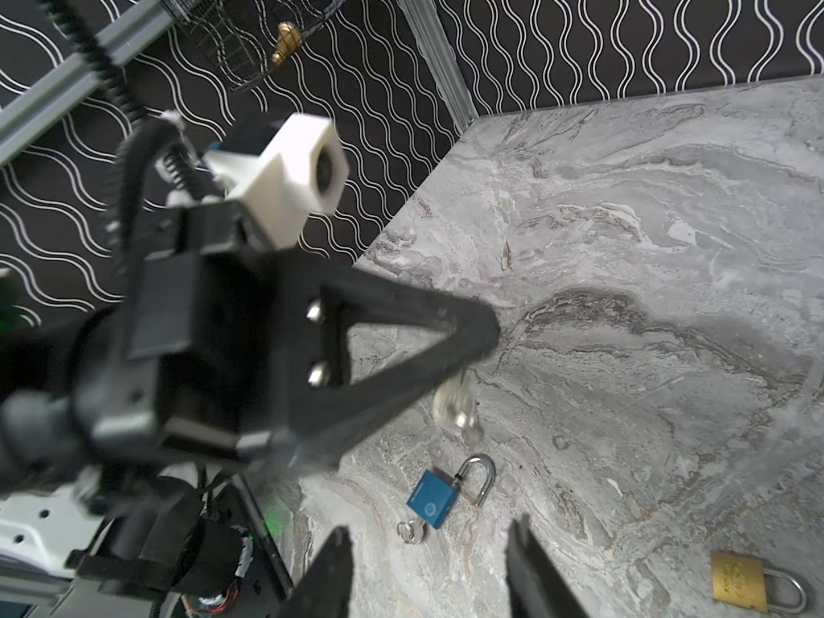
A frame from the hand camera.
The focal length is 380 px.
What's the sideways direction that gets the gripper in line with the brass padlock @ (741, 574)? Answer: right
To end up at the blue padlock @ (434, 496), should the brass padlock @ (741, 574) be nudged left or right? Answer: left
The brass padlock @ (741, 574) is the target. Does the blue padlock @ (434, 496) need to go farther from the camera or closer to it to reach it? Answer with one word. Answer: closer
